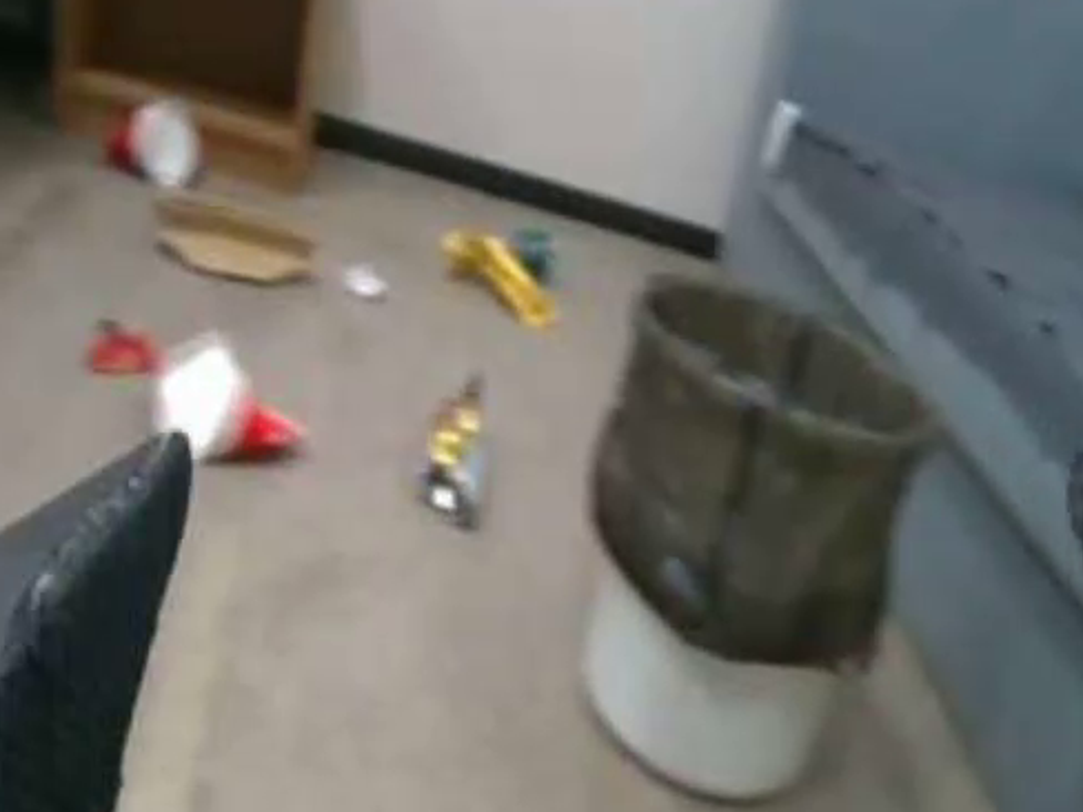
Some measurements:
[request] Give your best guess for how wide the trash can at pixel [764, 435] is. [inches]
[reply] 8.9 inches
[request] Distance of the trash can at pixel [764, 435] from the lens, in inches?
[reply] 30.0 inches
